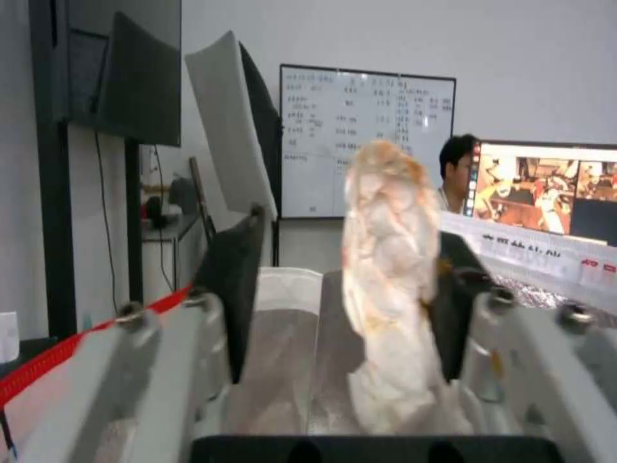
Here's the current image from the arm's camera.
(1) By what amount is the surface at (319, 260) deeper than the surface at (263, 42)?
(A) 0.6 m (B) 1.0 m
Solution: (A) 0.6 m
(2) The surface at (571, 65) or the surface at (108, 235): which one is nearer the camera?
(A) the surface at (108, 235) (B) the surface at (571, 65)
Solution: (A) the surface at (108, 235)
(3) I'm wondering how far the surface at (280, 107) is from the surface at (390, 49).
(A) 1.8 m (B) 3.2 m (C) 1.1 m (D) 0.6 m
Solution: (C) 1.1 m
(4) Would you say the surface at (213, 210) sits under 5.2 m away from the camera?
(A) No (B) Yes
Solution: (B) Yes
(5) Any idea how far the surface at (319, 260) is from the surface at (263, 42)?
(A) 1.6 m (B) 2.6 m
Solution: (A) 1.6 m
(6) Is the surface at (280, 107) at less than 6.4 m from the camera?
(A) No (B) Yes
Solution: (B) Yes
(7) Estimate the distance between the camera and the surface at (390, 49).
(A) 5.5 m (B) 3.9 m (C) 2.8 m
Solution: (C) 2.8 m
